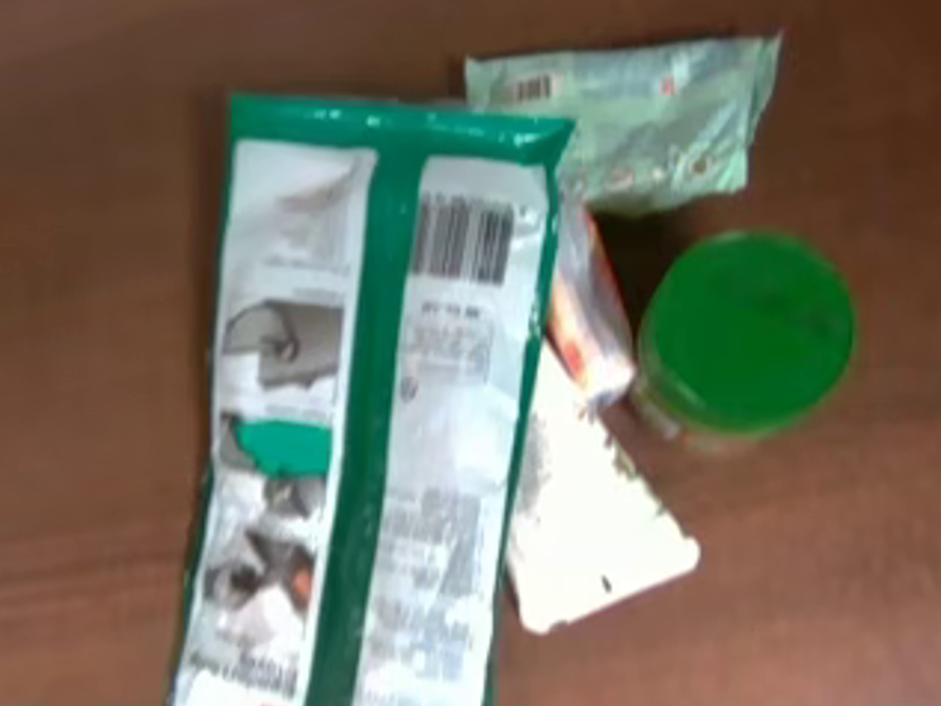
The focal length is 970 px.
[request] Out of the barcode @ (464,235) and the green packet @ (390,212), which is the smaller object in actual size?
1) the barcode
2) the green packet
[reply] 1
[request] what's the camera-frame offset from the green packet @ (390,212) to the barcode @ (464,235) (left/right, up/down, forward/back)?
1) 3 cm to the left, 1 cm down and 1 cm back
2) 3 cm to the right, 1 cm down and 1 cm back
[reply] 2
